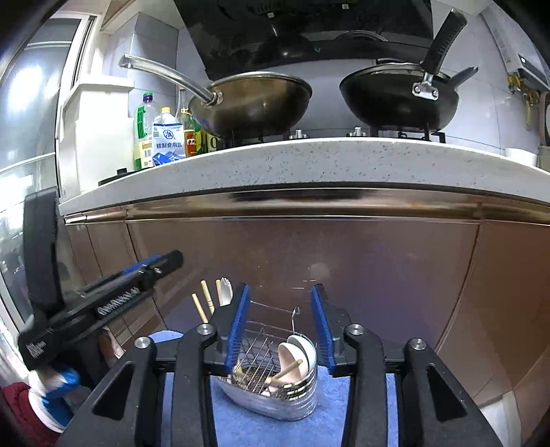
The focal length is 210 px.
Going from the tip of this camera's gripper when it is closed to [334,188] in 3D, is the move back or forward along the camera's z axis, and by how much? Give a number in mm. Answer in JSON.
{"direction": "forward", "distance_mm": 80}

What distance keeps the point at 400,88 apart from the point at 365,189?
295mm

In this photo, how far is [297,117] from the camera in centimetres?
46.9

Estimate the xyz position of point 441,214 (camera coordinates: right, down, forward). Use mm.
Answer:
(179, -22, 184)

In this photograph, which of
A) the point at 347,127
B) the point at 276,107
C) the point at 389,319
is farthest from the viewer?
the point at 347,127

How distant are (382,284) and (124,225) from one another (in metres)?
0.446

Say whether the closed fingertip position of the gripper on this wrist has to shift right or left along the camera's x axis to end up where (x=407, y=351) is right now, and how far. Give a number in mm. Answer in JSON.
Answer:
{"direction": "right", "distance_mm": 52}

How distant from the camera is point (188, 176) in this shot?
24.5cm

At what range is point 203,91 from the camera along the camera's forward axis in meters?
0.326

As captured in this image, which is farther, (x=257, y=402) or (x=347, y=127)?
(x=347, y=127)

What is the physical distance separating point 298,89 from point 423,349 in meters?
0.498

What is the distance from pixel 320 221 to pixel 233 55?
771 millimetres

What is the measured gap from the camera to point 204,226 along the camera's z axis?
0.896 ft

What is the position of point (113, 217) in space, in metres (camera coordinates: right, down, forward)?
(-0.349, -0.035, 0.341)

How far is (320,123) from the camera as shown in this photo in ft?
2.261

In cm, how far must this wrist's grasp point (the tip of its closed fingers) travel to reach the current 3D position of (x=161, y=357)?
8.2

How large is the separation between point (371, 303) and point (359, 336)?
7.77 inches

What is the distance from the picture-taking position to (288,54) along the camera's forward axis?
21.98 inches

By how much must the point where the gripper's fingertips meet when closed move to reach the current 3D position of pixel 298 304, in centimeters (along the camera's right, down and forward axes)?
(2.4, 5.9, 14.8)

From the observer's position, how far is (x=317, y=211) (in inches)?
8.80

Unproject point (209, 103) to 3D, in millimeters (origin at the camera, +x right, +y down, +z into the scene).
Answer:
(-148, -273, 363)

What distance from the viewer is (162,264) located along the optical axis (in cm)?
16.5

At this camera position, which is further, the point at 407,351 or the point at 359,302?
the point at 359,302

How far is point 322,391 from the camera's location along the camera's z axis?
0.842 feet

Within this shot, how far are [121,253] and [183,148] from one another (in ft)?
1.249

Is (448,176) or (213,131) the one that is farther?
(213,131)

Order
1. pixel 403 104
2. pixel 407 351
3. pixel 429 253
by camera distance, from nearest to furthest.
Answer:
pixel 407 351 → pixel 429 253 → pixel 403 104
